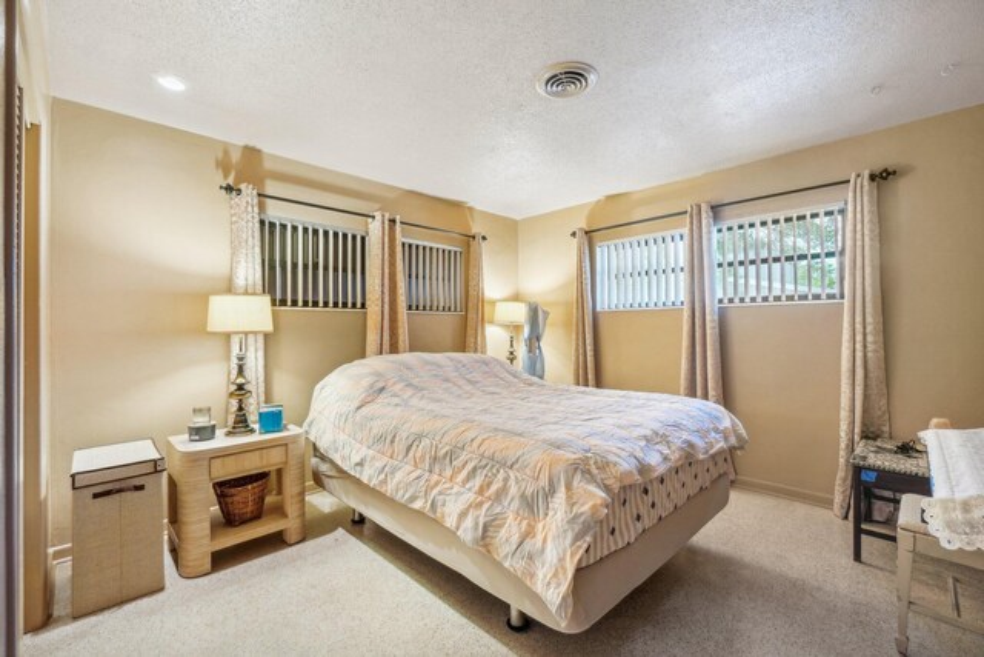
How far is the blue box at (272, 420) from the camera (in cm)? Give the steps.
Edge pixels: (270, 404), (270, 433)
Real span ≈ 17.6 cm
Span in pixels = 433 − 404 = 29 px
Focal length ≈ 430 px
Depth = focal length × real span / span in pixels = 430 × 17.6 / 29 = 261.0 cm
